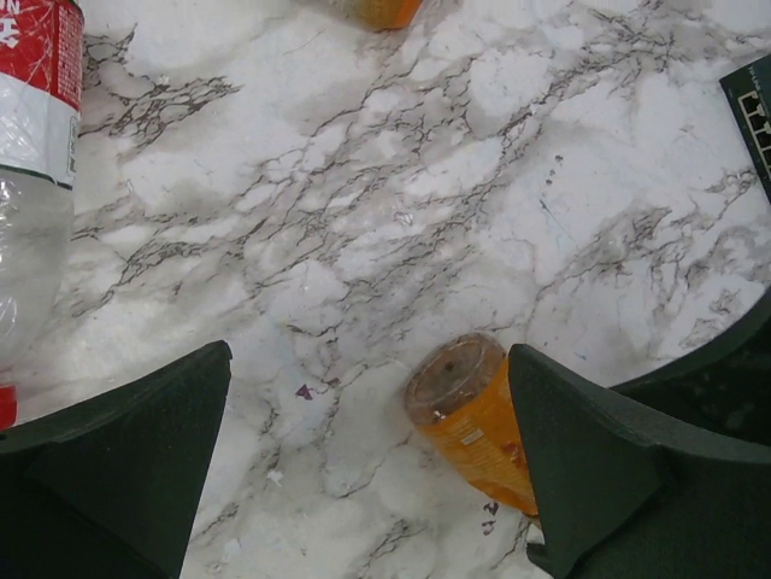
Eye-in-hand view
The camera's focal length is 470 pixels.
Operator: After a 180-degree roll of the camera about its lens axis, is the red cap @ x=6, y=391 pictured to the right or left of the small orange bottle @ x=392, y=21?
A. left
B. right
Robot: B
Operator: Which side of the small orange bottle @ x=392, y=21, right or left, should a spoon go if it must sit between the small orange bottle @ x=392, y=21 and the red cap @ x=6, y=391 in the picture?
A. right
B. left
Robot: B
Operator: Treating the image as a 2D array with row 0 at the bottom, is the red cap @ x=6, y=391 in a higher-numbered row than the small orange bottle @ x=392, y=21?
A. yes
B. no
Robot: B
Operator: Which side of the photo, top or bottom, should a crop start from so that the small orange bottle @ x=392, y=21 disappears before the red cap @ x=6, y=391?
A. top
B. bottom
Robot: A
